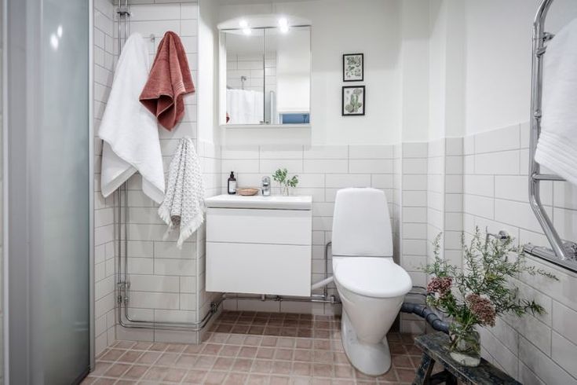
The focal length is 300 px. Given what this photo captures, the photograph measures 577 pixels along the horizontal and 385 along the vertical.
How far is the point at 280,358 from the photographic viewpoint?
67.8 inches

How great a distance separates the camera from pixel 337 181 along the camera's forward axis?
222 cm

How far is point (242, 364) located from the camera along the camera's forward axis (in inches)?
65.4

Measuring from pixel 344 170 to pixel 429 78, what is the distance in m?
0.82

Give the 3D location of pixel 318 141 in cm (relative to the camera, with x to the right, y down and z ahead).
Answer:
(22, -38, 223)

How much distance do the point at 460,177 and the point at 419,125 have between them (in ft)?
1.56

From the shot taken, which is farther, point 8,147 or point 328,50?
point 328,50

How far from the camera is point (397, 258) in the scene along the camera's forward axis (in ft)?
6.95

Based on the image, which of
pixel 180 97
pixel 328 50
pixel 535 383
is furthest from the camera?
pixel 328 50

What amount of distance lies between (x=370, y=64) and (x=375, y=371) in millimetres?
1968

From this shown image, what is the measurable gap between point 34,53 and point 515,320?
7.43ft

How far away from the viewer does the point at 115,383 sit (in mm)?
1512

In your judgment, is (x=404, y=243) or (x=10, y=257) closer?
(x=10, y=257)

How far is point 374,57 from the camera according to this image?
2.16m

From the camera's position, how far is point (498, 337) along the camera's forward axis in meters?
1.35

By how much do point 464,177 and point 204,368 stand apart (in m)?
1.79

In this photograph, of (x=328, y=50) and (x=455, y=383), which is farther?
(x=328, y=50)

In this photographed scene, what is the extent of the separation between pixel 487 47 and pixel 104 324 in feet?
8.55

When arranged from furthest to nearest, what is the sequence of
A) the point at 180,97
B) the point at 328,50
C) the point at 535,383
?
the point at 328,50, the point at 180,97, the point at 535,383

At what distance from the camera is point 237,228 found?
1845 mm

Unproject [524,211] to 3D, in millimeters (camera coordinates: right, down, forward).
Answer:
(944, 77, 1191)

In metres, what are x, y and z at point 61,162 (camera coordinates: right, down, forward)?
(-1.07, -0.14, 1.40)

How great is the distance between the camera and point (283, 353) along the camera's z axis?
1768 millimetres
